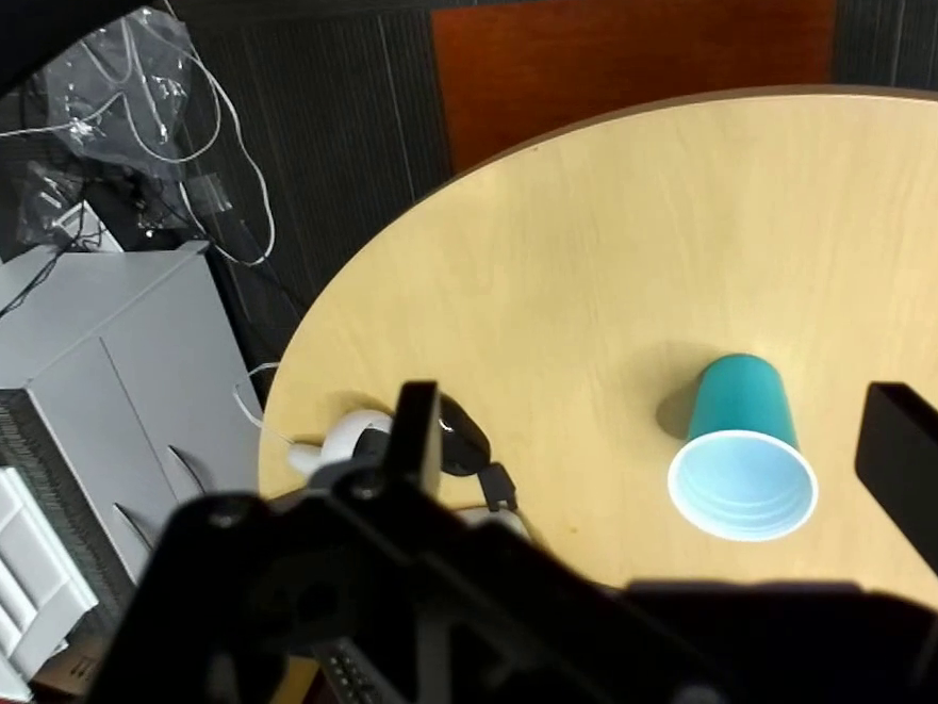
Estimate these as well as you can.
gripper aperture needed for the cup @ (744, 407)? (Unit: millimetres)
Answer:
90 mm
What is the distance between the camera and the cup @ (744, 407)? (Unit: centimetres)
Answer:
53.2 cm
